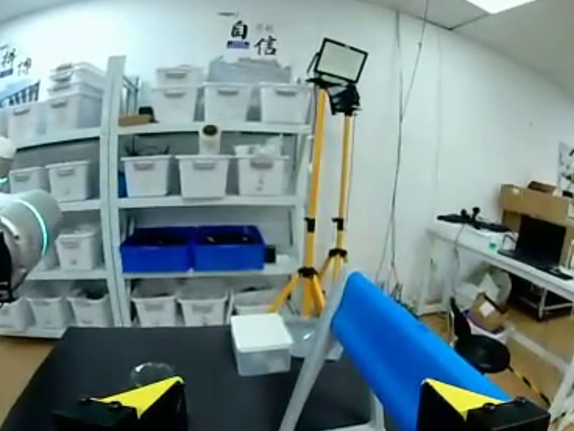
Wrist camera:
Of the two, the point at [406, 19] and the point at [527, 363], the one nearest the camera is the point at [527, 363].
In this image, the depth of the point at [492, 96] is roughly 2.68 meters.
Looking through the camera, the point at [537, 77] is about 2.77 meters away.
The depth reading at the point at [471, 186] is 2.77 meters.
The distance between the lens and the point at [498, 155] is 2.79 meters.
